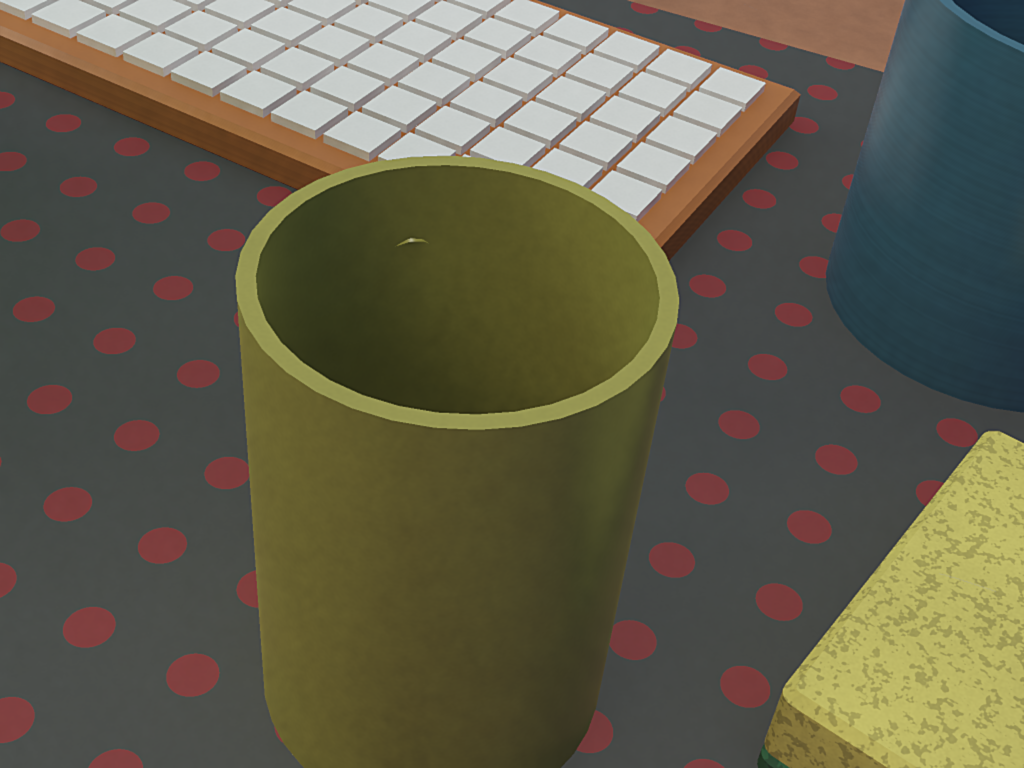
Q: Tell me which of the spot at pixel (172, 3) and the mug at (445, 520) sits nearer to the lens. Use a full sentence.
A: Depth-wise, of the spot at pixel (172, 3) and the mug at (445, 520), the nearer is the mug at (445, 520).
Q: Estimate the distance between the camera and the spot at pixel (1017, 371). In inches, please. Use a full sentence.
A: From the viewpoint of this photo, the spot at pixel (1017, 371) is 13.4 inches away.
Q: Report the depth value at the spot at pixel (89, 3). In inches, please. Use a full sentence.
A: The spot at pixel (89, 3) sits 17.3 inches from the camera.
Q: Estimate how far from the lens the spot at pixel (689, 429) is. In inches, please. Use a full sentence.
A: The spot at pixel (689, 429) appears at a camera distance of 13.2 inches.
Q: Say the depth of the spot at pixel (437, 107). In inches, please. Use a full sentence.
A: Relative to the camera, the spot at pixel (437, 107) sits at a depth of 16.2 inches.
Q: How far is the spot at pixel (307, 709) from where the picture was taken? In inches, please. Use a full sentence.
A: From the viewpoint of this photo, the spot at pixel (307, 709) is 9.5 inches away.
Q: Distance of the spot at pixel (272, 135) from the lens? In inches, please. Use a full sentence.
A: The z-distance from the camera to the spot at pixel (272, 135) is 15.5 inches.
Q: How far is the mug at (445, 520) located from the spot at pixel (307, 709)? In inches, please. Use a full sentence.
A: Between the mug at (445, 520) and the spot at pixel (307, 709), the distance is 2.6 inches.
